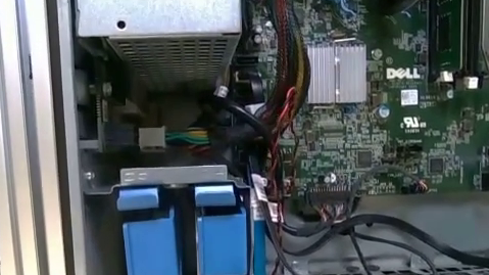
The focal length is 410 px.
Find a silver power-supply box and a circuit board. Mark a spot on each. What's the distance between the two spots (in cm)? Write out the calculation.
Silver power-supply box: at (162, 0), depth ≈ 15.1 cm
Circuit board: at (459, 138), depth ≈ 31.4 cm
Difference in the image plane ≈ 21.5 cm
Depth difference = 31.4 - 15.1 = 16.3 cm
Distance = √(difference in the image plane² + depth difference²) = √(21.5² + 16.3²) = 27.0 cm
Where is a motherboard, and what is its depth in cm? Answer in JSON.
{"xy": [407, 94], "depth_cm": 30.6}
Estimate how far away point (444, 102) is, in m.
0.310
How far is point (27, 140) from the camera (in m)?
0.314
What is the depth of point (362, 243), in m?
0.329
